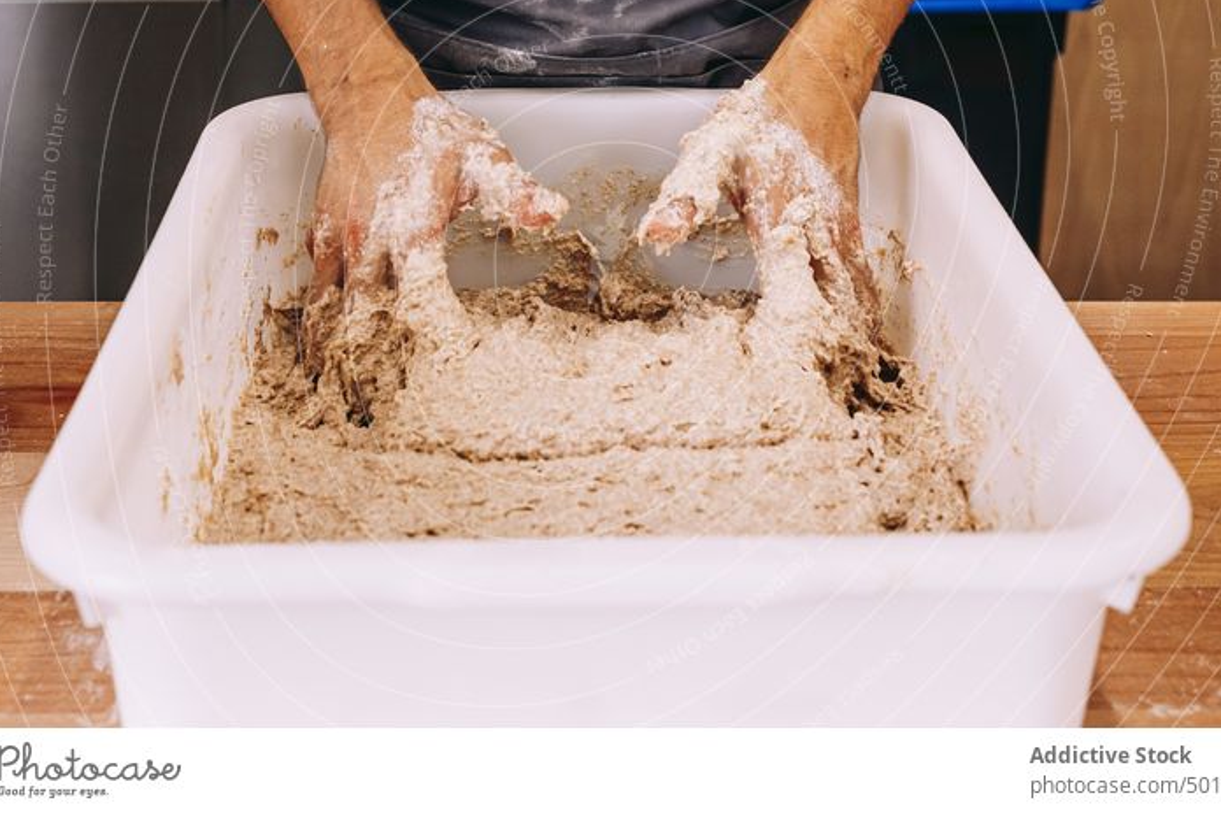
Question: Which is farther away in this picture, the blue trash bin or the dough?
Answer: the blue trash bin

Question: How far from the camera would you say the white plastic tub is?
Answer: about 84.3 centimeters

